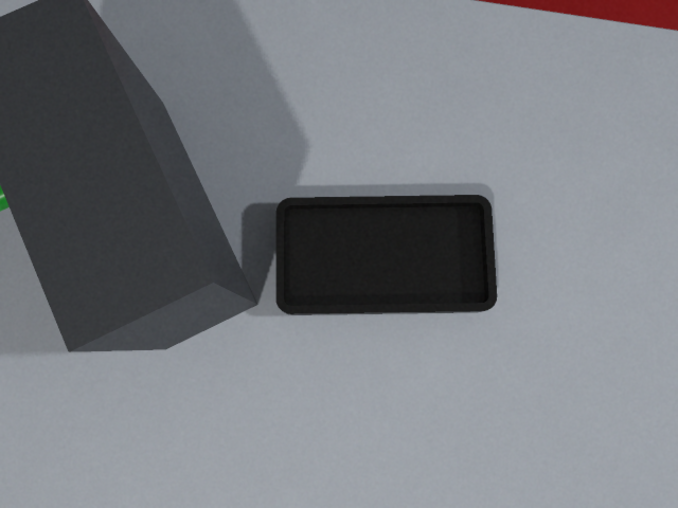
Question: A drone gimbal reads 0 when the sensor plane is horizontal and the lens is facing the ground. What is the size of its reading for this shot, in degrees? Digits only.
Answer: 9

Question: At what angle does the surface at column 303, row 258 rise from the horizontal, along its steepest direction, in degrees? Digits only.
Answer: 0

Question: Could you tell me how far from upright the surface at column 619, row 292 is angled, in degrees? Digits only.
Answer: 90

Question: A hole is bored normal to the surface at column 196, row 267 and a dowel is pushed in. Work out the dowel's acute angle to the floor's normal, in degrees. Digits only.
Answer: 0

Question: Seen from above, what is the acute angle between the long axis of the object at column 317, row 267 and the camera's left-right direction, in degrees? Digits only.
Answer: 1

